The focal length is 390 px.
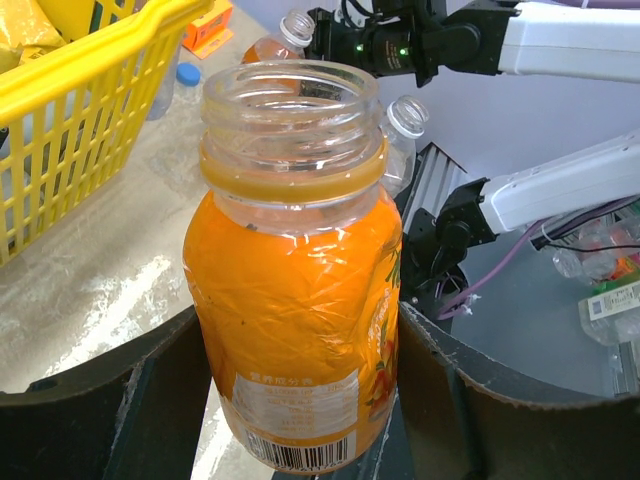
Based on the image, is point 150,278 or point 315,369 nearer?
point 315,369

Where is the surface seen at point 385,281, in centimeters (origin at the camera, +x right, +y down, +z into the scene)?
(1.4, 0.9, 9.4)

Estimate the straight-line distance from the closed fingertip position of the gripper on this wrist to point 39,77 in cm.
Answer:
15.5

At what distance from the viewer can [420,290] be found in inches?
22.17

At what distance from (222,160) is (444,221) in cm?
47.0

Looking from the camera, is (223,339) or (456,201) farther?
(456,201)

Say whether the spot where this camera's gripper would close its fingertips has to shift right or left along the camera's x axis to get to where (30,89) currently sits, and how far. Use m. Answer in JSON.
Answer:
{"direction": "left", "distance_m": 0.118}

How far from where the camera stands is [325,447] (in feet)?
0.350

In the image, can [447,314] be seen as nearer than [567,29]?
No

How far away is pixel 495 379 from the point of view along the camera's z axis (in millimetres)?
77

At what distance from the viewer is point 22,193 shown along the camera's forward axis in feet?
0.844

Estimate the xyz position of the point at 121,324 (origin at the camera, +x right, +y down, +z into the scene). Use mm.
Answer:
(-190, 75, 359)

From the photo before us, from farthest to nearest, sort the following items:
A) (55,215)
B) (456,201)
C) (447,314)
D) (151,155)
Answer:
1. (447,314)
2. (456,201)
3. (151,155)
4. (55,215)

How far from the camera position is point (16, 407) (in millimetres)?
51

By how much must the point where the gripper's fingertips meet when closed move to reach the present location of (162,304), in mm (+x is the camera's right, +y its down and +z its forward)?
(-155, 37, 238)

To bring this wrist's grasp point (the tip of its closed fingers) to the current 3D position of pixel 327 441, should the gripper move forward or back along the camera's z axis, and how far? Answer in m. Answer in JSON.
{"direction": "back", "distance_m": 0.043}

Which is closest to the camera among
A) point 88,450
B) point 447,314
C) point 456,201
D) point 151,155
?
point 88,450

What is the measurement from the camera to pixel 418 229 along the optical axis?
631 millimetres

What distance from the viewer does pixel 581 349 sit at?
2.358 feet

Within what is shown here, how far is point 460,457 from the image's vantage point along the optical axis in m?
0.076

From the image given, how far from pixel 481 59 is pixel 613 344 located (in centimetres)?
68.0

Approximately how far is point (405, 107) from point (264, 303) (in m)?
0.316

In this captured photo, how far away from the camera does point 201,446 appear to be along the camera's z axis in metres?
0.346

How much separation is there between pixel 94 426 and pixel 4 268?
0.360m

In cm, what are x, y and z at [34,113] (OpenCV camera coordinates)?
(-15.6, -6.9, 20.5)

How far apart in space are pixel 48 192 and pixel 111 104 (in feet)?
0.278
